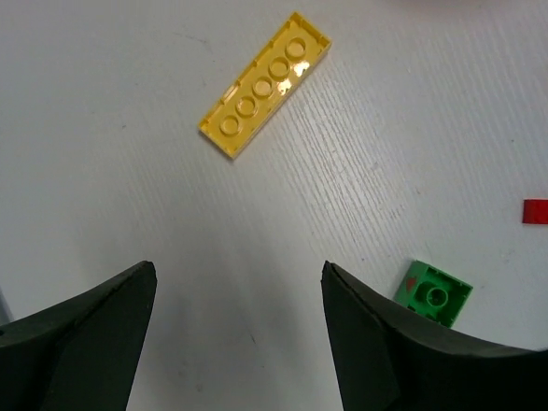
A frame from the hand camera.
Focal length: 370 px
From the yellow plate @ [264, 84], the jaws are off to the left as seen in the photo.
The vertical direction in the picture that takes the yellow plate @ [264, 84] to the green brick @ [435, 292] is down.
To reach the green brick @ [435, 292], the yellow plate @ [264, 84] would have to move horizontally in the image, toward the right.
